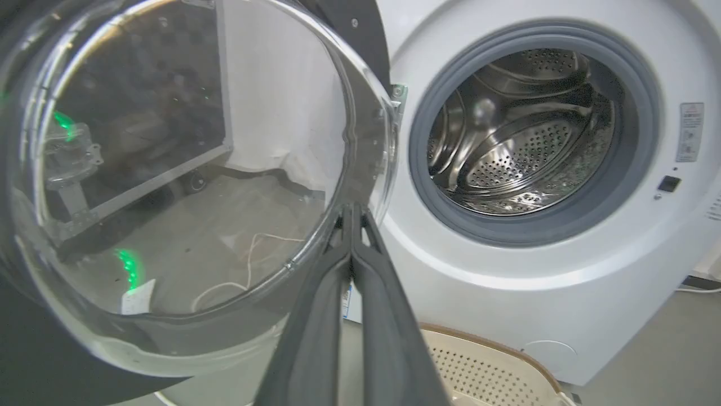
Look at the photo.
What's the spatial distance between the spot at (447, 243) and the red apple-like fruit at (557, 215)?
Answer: I don't see a red apple-like fruit.
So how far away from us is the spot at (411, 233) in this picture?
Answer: 51.3 centimetres
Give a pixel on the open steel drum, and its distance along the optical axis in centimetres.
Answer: (518, 129), 71.1 centimetres
